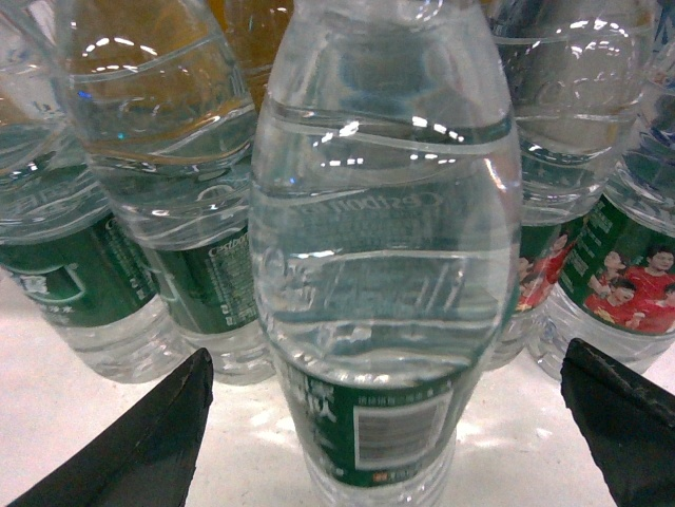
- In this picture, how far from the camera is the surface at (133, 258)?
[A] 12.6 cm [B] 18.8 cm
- [B]
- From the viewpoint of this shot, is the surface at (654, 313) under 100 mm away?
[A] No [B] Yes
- [A]
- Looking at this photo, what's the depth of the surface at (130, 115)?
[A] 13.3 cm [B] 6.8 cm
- [A]
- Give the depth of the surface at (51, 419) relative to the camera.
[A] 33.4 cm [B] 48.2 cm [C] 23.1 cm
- [C]
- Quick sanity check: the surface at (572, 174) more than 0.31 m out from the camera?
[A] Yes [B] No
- [B]
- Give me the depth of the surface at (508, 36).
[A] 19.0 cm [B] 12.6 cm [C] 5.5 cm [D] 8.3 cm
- [B]
